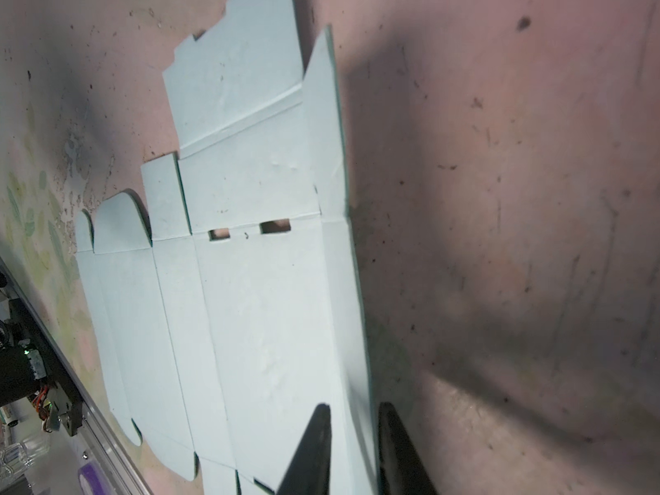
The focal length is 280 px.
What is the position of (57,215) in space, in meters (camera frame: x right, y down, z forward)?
(-0.263, -0.028, 0.293)

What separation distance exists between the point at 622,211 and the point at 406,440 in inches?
3.23

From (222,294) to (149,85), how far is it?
0.409ft

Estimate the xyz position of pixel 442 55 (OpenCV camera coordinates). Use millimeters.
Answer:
(36, -57, 89)

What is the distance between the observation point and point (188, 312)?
0.185 meters

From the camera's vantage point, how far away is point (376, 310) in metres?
0.113

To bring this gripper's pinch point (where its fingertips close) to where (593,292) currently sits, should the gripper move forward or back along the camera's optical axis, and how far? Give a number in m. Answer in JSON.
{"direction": "back", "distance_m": 0.017}

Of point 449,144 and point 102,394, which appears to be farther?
point 102,394

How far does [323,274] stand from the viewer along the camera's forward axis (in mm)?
119

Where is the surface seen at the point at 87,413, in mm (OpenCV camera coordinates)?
(-290, 187, 348)

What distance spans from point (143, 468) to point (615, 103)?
0.412 metres

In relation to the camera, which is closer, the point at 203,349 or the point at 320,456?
the point at 320,456

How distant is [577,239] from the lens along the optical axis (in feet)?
0.247

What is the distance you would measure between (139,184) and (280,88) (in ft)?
0.444

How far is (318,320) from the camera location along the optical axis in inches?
4.89

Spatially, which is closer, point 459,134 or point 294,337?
point 459,134

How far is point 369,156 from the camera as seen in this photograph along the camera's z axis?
0.106 metres

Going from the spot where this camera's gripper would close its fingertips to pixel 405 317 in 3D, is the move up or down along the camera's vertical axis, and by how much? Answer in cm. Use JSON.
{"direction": "up", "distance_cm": 2.8}

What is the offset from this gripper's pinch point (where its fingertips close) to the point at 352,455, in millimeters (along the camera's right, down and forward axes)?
(5, 36, 33)

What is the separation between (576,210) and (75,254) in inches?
14.89

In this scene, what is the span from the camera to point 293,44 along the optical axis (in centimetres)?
11.6

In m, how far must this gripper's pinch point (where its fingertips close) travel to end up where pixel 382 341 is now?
0.032

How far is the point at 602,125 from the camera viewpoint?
0.070m

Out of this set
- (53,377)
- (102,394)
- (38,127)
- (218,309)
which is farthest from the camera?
(53,377)

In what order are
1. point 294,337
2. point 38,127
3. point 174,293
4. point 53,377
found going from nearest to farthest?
point 294,337 → point 174,293 → point 38,127 → point 53,377

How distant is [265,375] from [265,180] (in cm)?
9.4

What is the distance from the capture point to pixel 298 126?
0.387 feet
